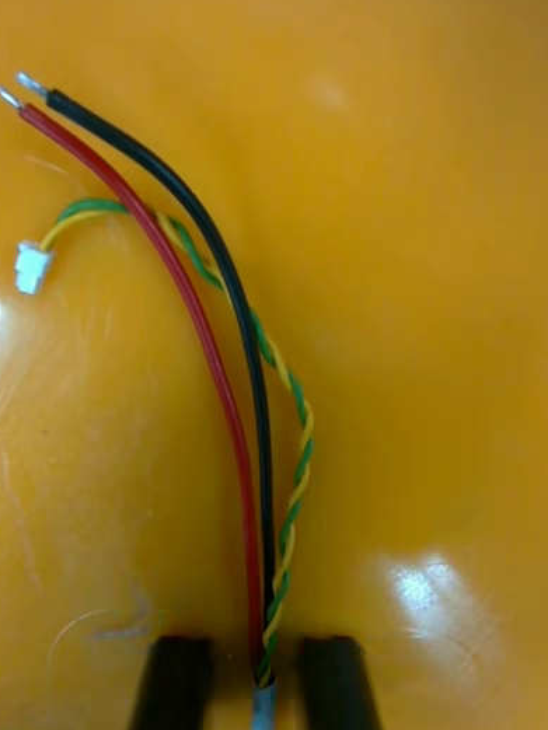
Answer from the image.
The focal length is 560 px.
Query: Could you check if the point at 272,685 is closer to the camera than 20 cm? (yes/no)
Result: yes
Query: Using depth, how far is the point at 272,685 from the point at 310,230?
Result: 8.1 cm
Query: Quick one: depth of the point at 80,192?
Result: 7.0 cm
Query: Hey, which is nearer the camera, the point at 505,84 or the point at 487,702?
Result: the point at 505,84
